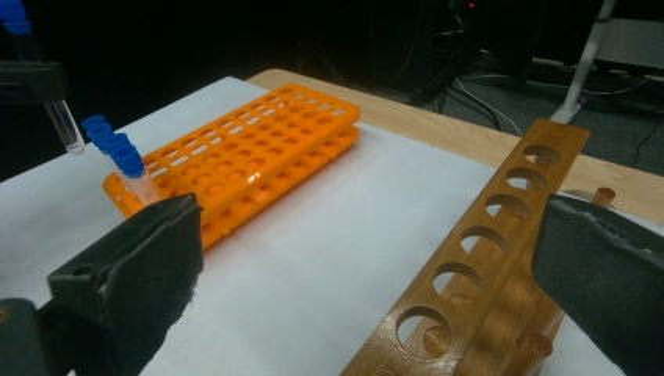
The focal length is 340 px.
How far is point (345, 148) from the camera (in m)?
0.38
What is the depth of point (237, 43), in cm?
135.9
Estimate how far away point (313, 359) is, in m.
0.22
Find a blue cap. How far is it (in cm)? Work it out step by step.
Pixel: (126, 155)
Opposite edges: (121, 146), (136, 177)
Size in pixels = √((136 − 121)² + (177 − 146)²) = 34 px
Actual size ≈ 2.3 cm
Distance = focal length × actual size / size in pixels = 340 × 2.3 / 34 = 23.0 cm
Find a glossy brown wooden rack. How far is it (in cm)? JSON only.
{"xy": [472, 321], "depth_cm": 14.5}
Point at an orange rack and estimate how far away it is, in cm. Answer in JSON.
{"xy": [252, 152], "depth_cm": 32.9}
